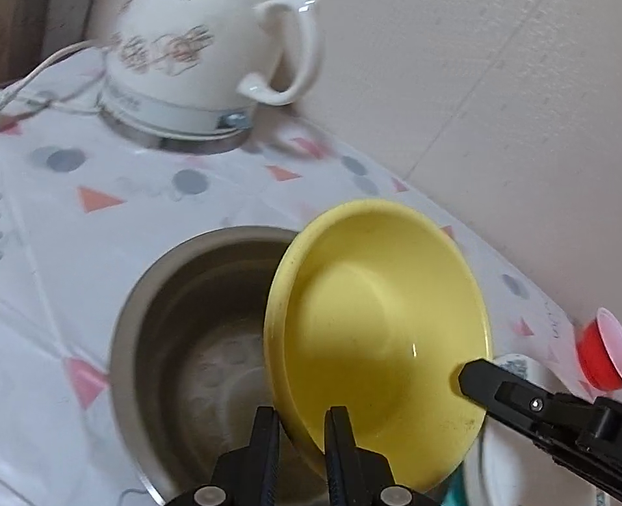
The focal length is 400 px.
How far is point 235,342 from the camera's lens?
223mm

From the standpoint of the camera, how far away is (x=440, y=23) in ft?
1.145

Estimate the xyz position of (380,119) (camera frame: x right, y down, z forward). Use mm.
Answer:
(79, -153, 435)

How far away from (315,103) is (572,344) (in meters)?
0.438

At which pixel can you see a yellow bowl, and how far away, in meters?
(376, 341), 0.185 meters

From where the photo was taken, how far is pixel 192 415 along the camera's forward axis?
183 mm

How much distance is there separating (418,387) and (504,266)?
1.123 ft

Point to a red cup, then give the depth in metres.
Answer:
(608, 358), 0.362 metres

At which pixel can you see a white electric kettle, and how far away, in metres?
[205, 48], 0.260 metres

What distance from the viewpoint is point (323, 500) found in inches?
6.74

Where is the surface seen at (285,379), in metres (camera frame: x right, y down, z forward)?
(-0.008, 0.039, 0.119)

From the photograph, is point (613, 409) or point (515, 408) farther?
point (515, 408)

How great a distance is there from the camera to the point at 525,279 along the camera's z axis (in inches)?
18.49

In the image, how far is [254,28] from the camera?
26.9 cm

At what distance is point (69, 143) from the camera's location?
0.270 m

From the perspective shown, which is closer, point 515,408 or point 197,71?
point 515,408

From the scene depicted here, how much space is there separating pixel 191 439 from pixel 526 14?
46.5 centimetres

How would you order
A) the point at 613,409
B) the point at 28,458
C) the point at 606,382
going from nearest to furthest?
the point at 613,409
the point at 28,458
the point at 606,382

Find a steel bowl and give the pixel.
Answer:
(197,341)

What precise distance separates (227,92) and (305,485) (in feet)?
0.917

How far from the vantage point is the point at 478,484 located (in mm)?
192
